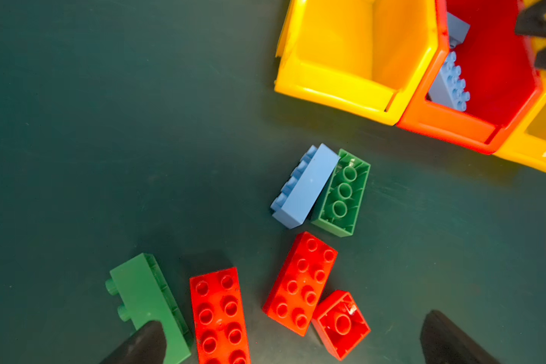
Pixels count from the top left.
Query: Farther from the gripper's fingertips: the yellow bin located at <358, 40> or the light blue lego located at <292, 205>?
a. the light blue lego
b. the yellow bin
Result: b.
Query: Toward which side of the photo does the green lego located at <335, 212> have to be moved to sit in line with the gripper?
a. right
b. left
Result: b.
Query: The green lego located at <335, 212> is the goal: which vertical direction on screen gets the yellow bin located at <358, 40> there?
a. down
b. up
Result: a.
